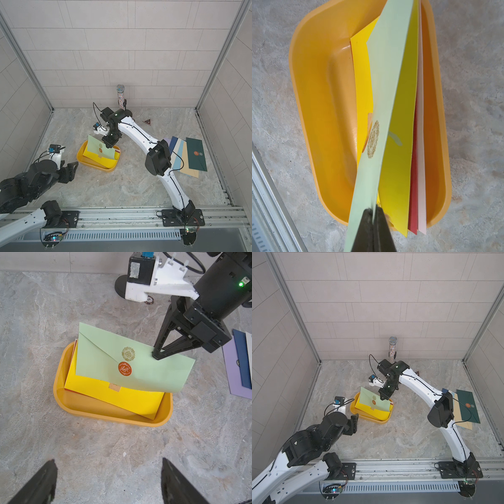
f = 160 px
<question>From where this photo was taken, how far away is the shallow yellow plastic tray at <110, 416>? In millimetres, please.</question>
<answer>315 millimetres</answer>
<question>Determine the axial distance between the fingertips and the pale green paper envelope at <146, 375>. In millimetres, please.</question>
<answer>206 millimetres</answer>
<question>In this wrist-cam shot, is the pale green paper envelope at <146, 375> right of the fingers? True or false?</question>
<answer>True</answer>
